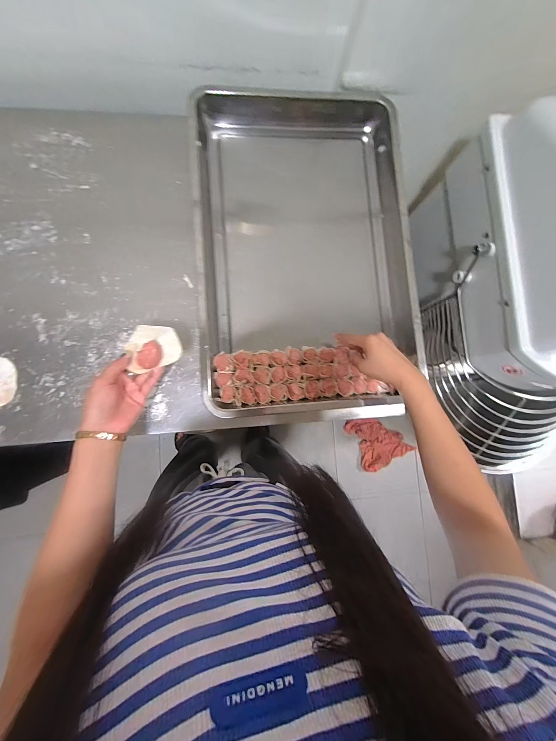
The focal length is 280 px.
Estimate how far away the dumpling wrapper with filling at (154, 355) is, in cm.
41.0
